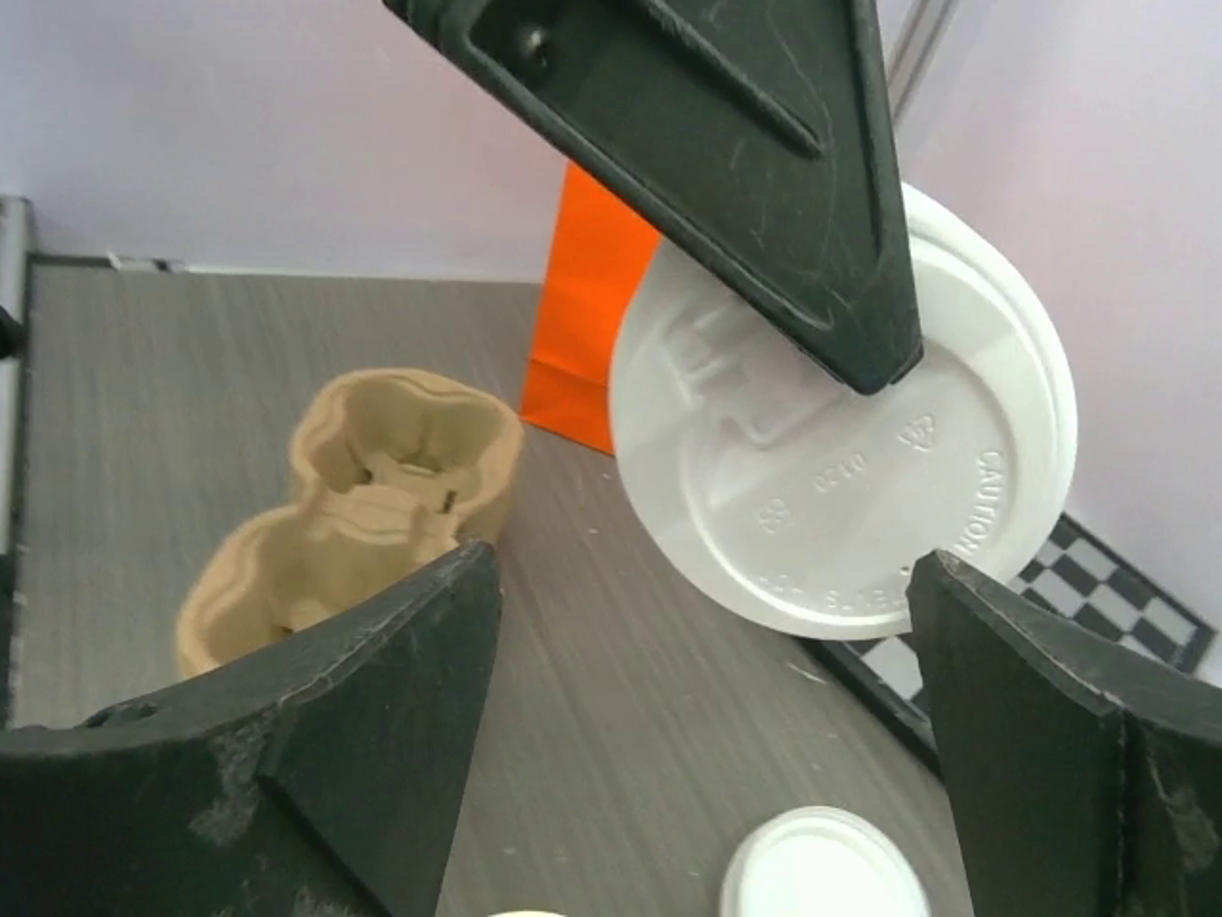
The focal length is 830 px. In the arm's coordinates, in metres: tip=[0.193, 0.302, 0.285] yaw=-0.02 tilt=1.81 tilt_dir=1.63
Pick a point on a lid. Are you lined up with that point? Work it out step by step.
Lid: at (799, 482)
Going straight down, the gripper lands at: (702, 568)
Offset right in the picture ~ 0.013 m
Offset up in the picture ~ 0.008 m
Picture right, in the arm's axes = (cos(yaw), sin(yaw)) = (cos(-0.02), sin(-0.02)) = (1.000, -0.020)
Picture up, in the arm's axes = (-sin(yaw), cos(yaw)) = (0.020, 1.000)
Move = offset right * picture right + offset up * picture up = 0.013 * (1.000, -0.020) + 0.008 * (0.020, 1.000) = (0.013, 0.008) m
Target = tip + move = (0.193, 0.302) + (0.013, 0.008) = (0.206, 0.310) m
Length of the move = sqrt(0.013**2 + 0.008**2) = 0.015 m
Lined up (within 0.02 m)? 0.015 < 0.02, so yes
